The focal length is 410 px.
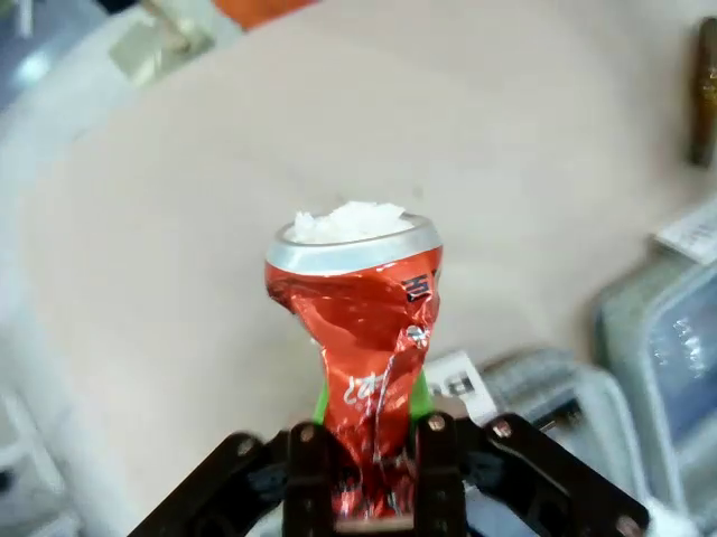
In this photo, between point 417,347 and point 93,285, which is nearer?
point 417,347

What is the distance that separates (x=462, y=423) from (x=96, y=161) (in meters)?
0.358

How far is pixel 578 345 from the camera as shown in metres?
0.305

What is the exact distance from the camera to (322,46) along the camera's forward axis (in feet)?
0.963

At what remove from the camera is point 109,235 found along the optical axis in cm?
30.5

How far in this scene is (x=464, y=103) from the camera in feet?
0.968

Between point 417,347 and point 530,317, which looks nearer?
point 417,347

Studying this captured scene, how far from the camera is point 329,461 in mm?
100

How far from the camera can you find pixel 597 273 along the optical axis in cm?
30.2

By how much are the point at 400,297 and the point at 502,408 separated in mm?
173

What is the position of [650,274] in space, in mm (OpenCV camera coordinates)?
(238, 0, 273)

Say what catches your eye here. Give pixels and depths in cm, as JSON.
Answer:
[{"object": "crushed red can", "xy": [363, 324], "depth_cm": 11.0}]

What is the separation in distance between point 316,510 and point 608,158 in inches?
13.70

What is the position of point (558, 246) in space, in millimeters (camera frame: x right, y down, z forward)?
(161, -23, 301)

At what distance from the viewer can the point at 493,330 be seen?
0.306 m

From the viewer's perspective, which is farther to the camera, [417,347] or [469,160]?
[469,160]

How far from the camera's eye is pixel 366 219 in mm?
114

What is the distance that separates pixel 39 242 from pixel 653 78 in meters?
0.621
